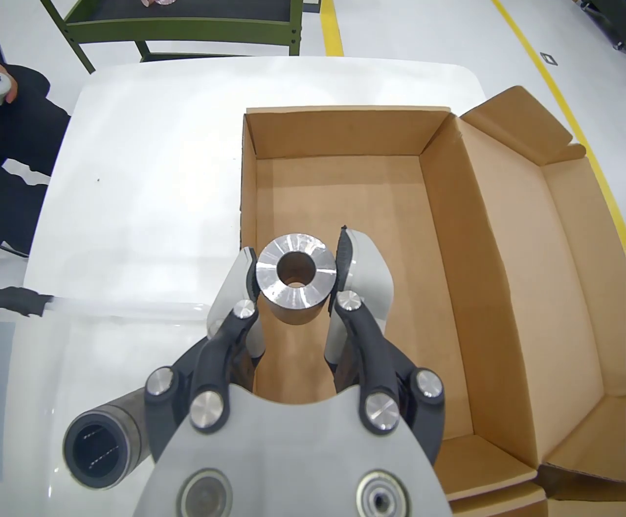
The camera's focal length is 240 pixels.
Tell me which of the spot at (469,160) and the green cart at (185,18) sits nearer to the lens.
the spot at (469,160)

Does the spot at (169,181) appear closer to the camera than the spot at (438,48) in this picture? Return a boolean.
true

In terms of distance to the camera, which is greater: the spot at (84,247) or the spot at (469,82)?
the spot at (469,82)

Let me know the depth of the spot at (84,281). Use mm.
roughly 234 mm

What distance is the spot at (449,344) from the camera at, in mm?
roughly 223 mm

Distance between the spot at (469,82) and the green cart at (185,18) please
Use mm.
roughly 673 mm

